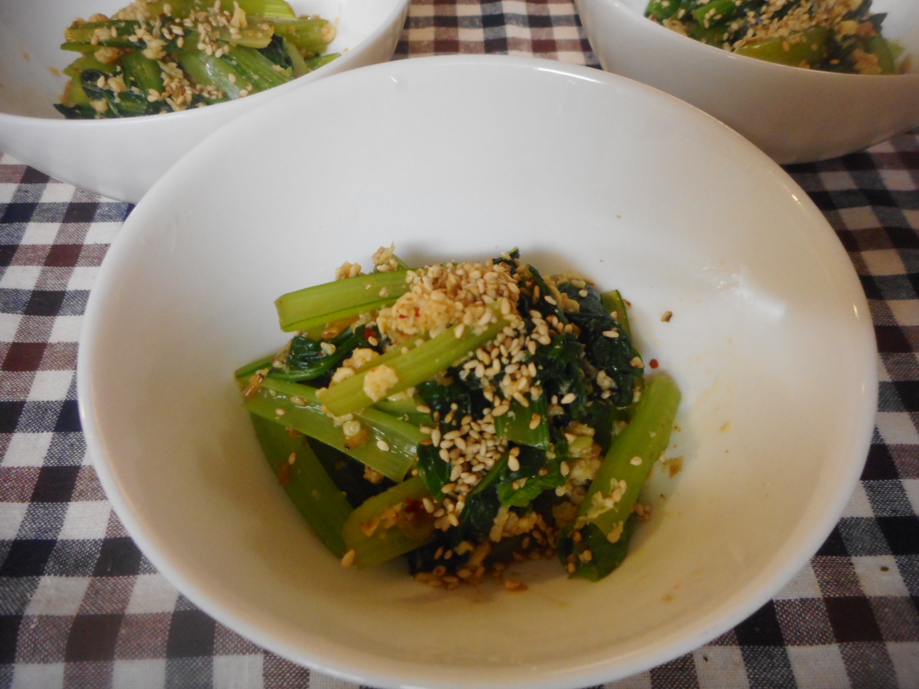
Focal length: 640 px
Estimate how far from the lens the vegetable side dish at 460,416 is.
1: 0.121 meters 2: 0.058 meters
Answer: 1
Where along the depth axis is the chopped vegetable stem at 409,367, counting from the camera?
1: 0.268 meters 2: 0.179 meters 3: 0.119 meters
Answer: 3
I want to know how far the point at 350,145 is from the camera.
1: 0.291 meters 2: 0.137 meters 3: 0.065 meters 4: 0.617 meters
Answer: 2
